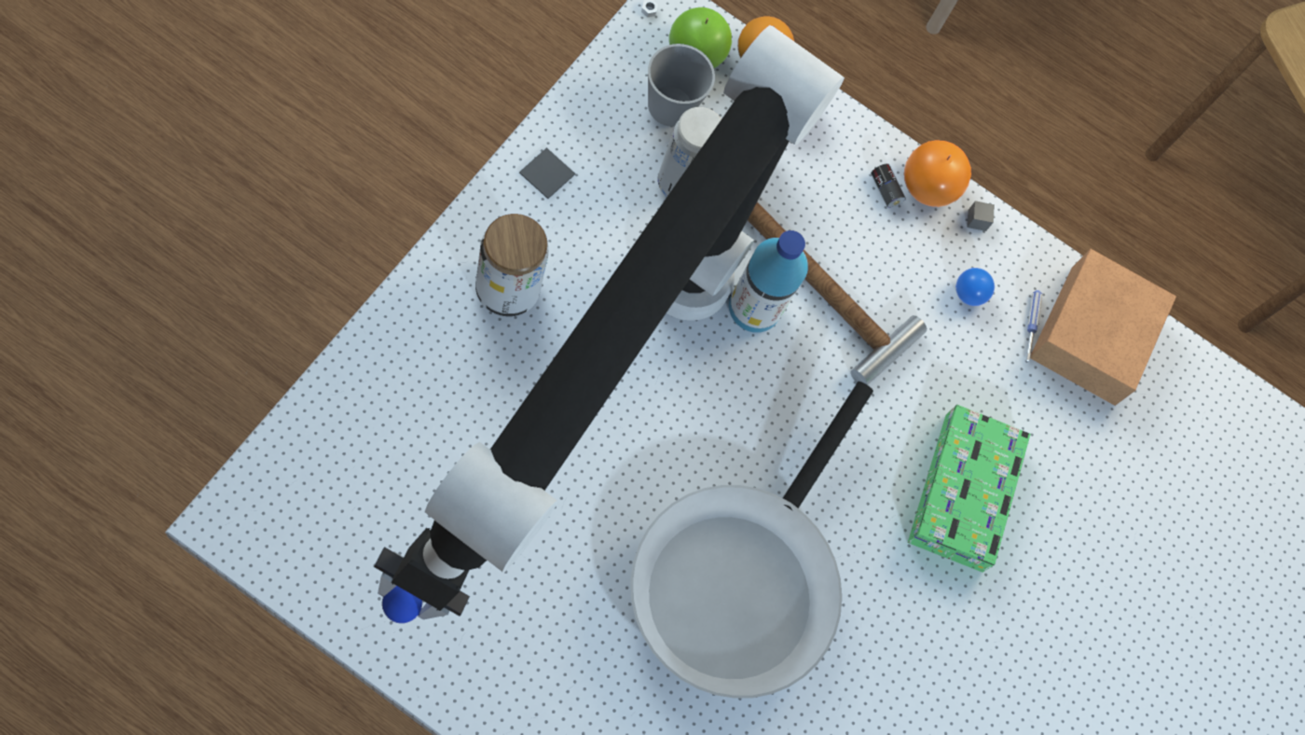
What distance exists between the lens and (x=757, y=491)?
5.749 ft

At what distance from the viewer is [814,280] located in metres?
1.884

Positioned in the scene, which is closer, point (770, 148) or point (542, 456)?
point (542, 456)

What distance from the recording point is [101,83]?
8.910 feet

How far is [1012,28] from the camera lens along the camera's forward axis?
3.070 metres

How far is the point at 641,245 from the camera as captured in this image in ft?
4.634

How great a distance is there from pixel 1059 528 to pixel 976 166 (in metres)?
1.249

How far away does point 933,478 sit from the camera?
180.2 cm

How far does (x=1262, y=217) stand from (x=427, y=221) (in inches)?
63.59

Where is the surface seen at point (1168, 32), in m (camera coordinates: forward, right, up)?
(3.128, 1.048, 0.681)

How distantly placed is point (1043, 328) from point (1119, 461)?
0.187m

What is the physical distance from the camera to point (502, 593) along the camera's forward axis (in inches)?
67.34

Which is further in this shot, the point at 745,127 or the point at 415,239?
the point at 415,239

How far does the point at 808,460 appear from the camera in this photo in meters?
1.770

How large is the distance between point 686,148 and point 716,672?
1.971 ft

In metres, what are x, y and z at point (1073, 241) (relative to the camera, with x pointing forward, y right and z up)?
(2.920, 0.798, 0.240)

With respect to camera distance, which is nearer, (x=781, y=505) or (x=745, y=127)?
(x=745, y=127)
